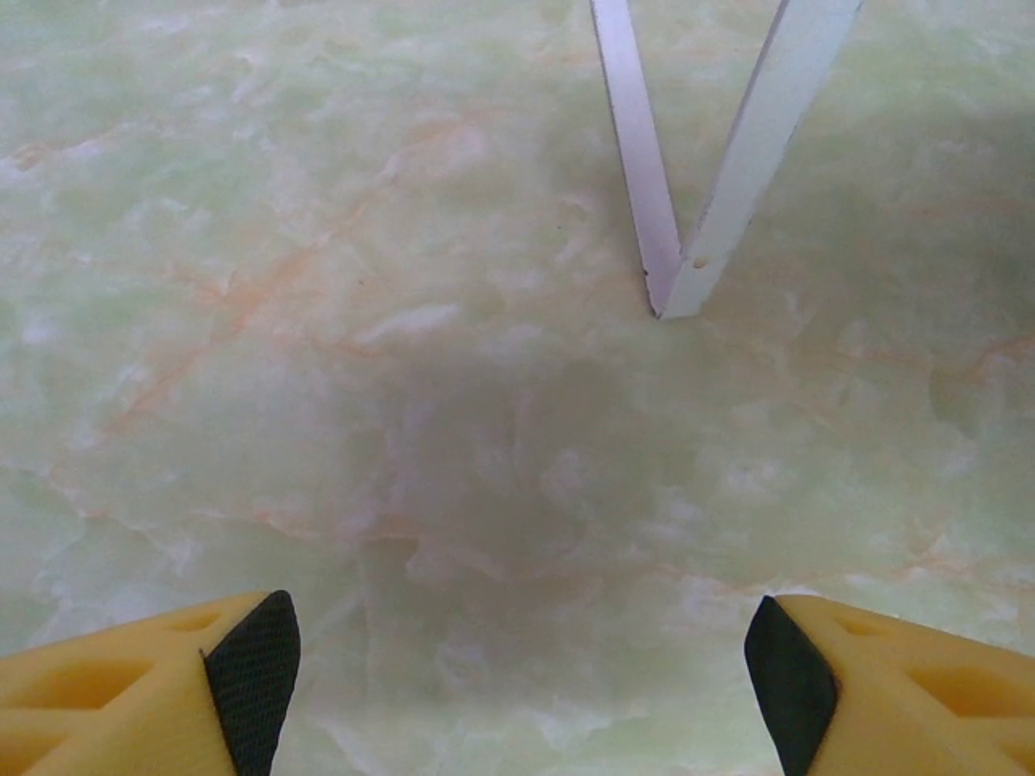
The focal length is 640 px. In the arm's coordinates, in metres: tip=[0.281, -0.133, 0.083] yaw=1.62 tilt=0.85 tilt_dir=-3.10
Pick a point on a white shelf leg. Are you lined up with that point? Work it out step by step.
White shelf leg: at (667, 243)
Spot straight below the gripper: (521, 595)
Gap right in the image ≈ 0.041 m
Gap up in the image ≈ 0.099 m
Image right, in the arm's axes = (cos(yaw), sin(yaw)) = (cos(1.62), sin(1.62)) = (-0.049, 0.999)
Image up, in the arm's axes = (-sin(yaw), cos(yaw)) = (-0.999, -0.049)
Move = gap right × image right + gap up × image up = 0.041 × (-0.049, 0.999) + 0.099 × (-0.999, -0.049) = (-0.101, 0.036) m
New position = tip + move = (0.281, -0.133) + (-0.101, 0.036) = (0.180, -0.097) m
Length of the move = √((-0.101)² + 0.036²) = 0.107 m
Lined up (within 0.02 m)? 0.107 ≥ 0.02, so no
